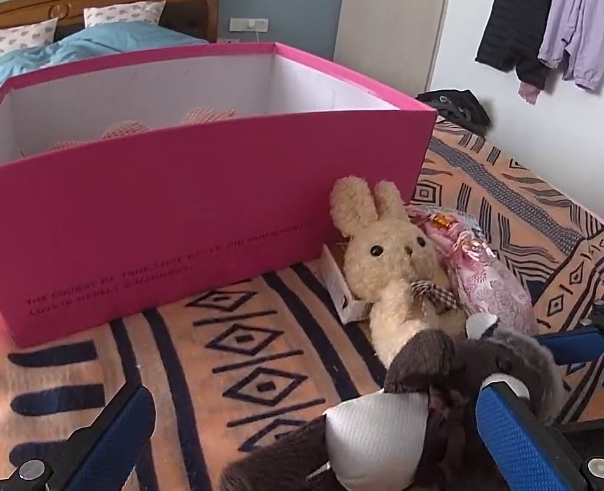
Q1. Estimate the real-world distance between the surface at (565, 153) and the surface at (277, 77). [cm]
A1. 143.4cm

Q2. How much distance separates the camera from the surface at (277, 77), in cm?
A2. 40.1cm

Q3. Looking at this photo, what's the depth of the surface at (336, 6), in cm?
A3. 225.6cm

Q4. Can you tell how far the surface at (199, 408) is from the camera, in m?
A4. 0.176m

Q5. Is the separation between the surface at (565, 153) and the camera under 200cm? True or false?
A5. true

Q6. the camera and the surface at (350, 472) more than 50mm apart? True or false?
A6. true

